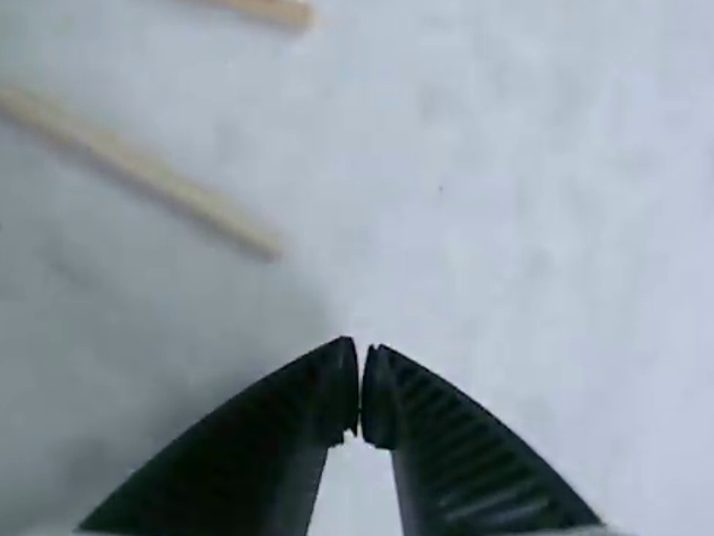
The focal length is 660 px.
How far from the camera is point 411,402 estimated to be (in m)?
0.112

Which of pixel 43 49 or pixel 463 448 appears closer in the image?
pixel 463 448

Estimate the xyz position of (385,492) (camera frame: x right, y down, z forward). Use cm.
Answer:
(0.7, 5.2, 15.3)

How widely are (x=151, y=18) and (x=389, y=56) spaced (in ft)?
0.180

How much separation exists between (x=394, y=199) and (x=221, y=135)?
42 mm

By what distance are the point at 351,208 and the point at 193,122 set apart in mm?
40

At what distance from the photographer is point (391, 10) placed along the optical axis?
0.160 meters

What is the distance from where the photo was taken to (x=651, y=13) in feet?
0.586

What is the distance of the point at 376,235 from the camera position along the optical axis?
156 millimetres

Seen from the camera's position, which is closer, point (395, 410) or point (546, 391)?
point (395, 410)

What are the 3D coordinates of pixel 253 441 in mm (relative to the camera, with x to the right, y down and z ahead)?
(-15, 26, 101)

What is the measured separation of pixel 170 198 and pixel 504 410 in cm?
9.2

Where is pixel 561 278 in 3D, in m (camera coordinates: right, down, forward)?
(0.052, 0.003, 0.167)

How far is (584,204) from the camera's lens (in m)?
0.170

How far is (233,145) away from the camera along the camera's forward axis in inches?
5.86

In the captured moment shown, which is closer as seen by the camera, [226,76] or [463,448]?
[463,448]

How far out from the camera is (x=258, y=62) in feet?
0.497

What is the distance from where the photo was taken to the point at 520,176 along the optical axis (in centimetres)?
16.6

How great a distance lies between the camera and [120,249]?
14.2 centimetres

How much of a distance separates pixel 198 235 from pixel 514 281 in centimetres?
7.7

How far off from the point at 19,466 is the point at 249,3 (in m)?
0.109
